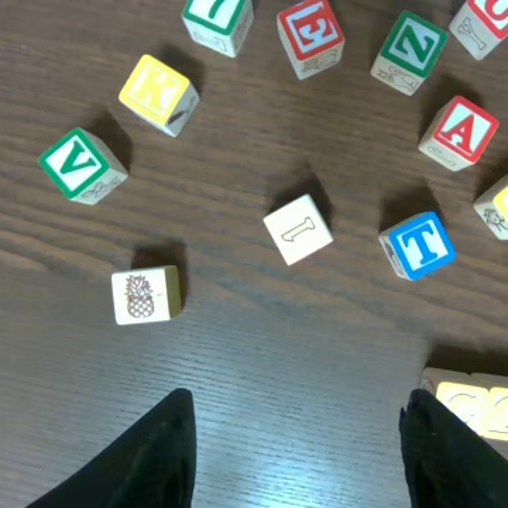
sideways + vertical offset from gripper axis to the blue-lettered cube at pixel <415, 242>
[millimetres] 68 mm right / 35 mm down
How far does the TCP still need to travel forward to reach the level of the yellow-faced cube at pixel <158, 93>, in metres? 0.196 m
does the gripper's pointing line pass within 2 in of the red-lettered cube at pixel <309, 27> nope
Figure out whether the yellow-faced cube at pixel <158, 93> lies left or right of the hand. left
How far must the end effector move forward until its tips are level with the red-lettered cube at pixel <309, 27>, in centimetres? 21.3 cm
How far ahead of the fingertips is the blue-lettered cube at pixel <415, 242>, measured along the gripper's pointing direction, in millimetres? 164 mm
